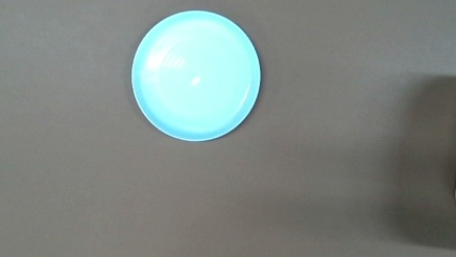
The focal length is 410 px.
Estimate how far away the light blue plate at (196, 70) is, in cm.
58.3
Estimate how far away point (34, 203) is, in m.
0.633
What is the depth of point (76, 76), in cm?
60.6
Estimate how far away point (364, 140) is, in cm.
60.0
